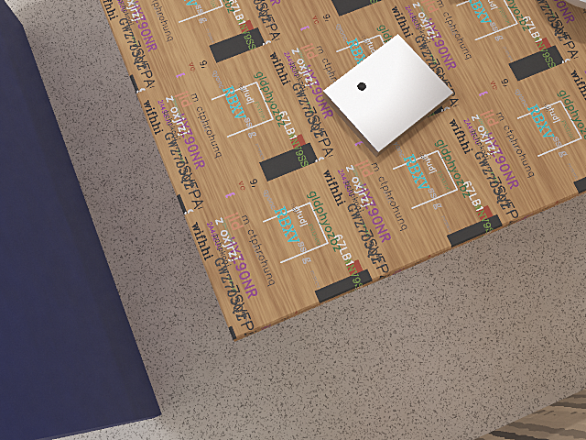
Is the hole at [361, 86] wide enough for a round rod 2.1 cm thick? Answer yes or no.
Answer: no
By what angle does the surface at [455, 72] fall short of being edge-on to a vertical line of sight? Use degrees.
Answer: 90°
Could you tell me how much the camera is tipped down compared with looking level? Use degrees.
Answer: 76°
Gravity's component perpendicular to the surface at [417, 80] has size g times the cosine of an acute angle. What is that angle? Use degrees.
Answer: 0°
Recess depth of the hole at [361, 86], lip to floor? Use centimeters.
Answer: 1.3 cm
